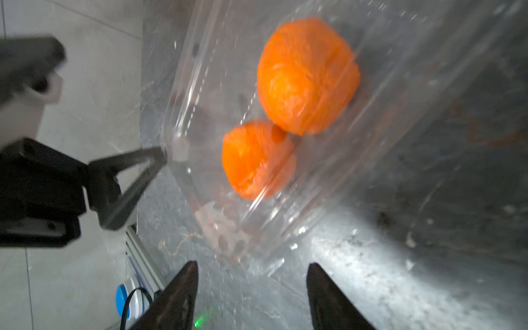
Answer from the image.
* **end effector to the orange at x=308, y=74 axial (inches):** 1.8
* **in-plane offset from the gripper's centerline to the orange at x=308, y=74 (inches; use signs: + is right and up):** (1.1, 3.3)
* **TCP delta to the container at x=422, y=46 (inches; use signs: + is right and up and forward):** (3.5, 3.8, 2.1)
